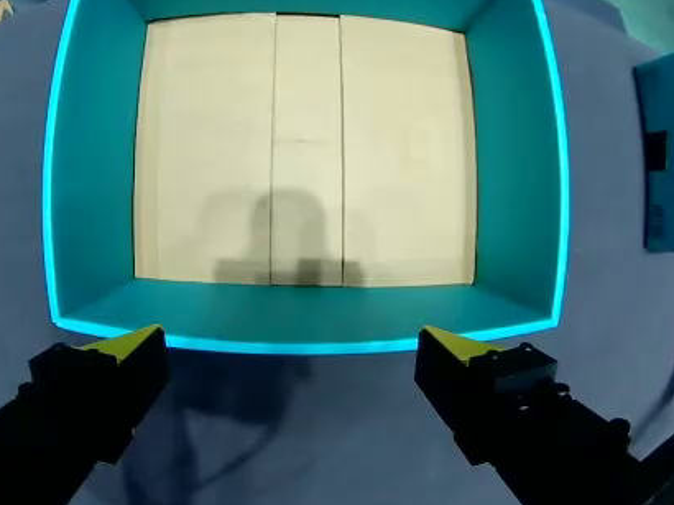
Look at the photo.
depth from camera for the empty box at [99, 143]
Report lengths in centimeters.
23.0 centimeters
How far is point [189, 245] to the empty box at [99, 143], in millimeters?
133 millimeters
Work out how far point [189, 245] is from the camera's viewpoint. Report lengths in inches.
12.6 inches
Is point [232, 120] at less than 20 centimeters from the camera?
no
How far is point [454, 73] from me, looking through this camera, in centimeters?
32.3 centimeters
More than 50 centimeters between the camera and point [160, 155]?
no
